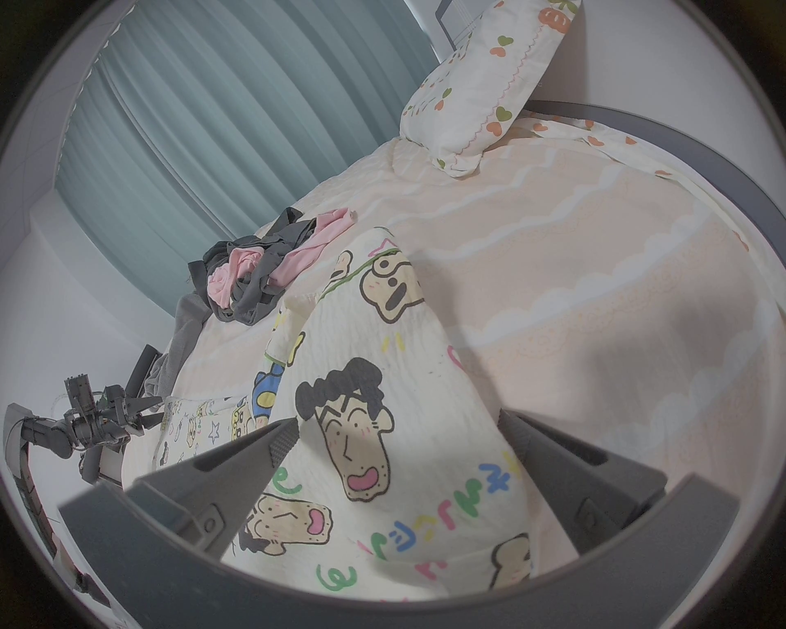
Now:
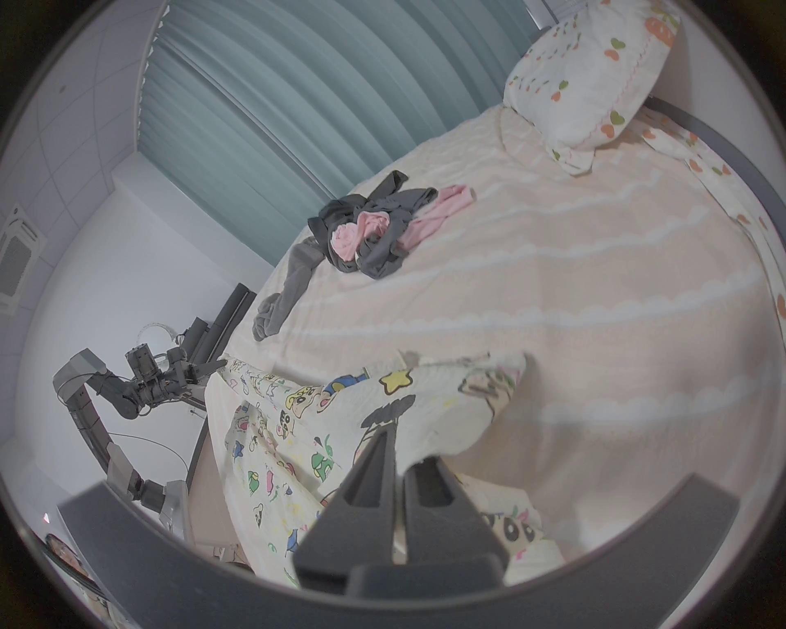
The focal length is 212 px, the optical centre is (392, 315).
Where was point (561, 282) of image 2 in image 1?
[450, 289]
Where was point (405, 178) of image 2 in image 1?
[300, 215]
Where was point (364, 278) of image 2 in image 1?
[239, 326]
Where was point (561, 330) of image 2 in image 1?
[459, 356]
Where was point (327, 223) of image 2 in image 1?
[208, 267]
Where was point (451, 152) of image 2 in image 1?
[345, 183]
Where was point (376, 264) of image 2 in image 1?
[249, 307]
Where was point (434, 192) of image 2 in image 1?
[315, 220]
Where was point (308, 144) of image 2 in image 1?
[213, 187]
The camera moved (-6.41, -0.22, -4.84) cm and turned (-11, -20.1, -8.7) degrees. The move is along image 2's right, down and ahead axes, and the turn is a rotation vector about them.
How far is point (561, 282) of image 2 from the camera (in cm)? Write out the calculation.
Match in image 1: (450, 289)
Lens distortion: too large to triangulate
Estimated depth ≈ 15.4 cm
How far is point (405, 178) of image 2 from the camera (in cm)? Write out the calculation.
Match in image 1: (300, 215)
Lens distortion: too large to triangulate
Estimated depth ≈ 59.9 cm
